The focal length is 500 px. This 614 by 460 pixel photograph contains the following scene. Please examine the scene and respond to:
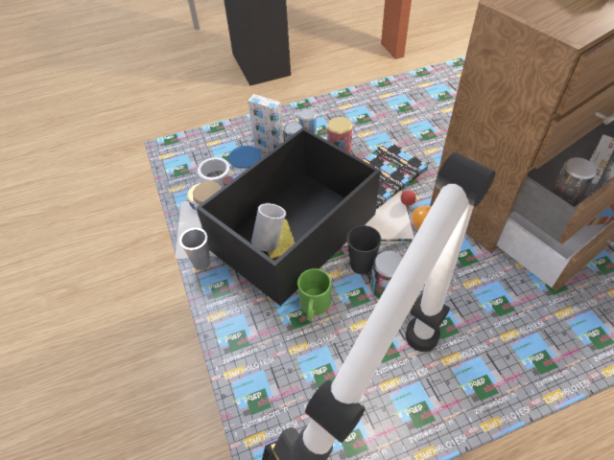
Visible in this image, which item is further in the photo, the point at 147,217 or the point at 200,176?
the point at 147,217

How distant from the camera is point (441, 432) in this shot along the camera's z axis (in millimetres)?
1007

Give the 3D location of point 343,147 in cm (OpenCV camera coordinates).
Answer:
(10.9, -24.6, 147.5)

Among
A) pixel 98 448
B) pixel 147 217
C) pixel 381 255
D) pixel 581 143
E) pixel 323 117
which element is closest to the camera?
pixel 381 255

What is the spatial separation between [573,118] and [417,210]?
42.9 centimetres

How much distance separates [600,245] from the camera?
3.856 ft

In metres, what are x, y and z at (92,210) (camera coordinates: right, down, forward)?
(-1.069, -0.098, 2.485)

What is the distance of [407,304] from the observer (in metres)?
0.678

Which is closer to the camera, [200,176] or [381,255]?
[381,255]

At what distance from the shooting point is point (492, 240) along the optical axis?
1250 millimetres

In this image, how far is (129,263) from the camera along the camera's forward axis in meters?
2.274

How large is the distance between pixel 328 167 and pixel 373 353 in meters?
0.778

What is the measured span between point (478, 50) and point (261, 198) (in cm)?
65.3

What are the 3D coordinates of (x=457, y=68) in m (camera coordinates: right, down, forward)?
(0.541, -0.583, 1.797)

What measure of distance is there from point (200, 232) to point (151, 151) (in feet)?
1.569

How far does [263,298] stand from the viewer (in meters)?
1.218

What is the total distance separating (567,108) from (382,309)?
577 mm

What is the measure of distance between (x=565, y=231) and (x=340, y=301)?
52.3 cm

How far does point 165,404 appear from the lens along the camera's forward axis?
6.095 feet

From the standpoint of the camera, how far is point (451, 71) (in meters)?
1.787

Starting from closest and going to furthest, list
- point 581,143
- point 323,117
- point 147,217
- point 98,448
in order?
1. point 581,143
2. point 323,117
3. point 98,448
4. point 147,217

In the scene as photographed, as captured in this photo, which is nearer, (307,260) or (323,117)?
(307,260)

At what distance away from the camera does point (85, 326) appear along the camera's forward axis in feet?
6.812
